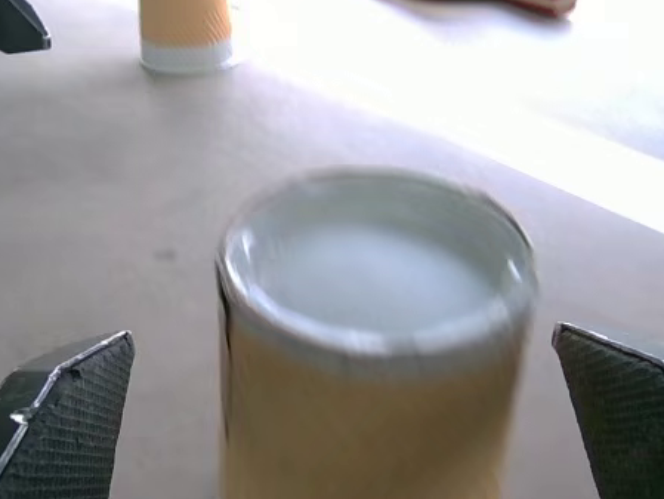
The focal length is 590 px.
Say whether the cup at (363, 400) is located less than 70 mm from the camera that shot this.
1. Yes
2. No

2

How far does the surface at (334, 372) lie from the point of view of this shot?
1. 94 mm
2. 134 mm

1

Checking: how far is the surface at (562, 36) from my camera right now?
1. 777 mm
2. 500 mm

2

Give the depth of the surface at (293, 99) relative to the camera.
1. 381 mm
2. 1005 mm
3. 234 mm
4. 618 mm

1

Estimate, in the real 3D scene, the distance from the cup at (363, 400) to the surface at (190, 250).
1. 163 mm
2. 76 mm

1

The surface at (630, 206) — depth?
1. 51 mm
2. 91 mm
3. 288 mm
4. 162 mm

3

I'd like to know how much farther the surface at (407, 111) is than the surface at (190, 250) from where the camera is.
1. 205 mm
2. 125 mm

2

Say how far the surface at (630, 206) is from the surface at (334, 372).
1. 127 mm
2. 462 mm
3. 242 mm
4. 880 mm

3

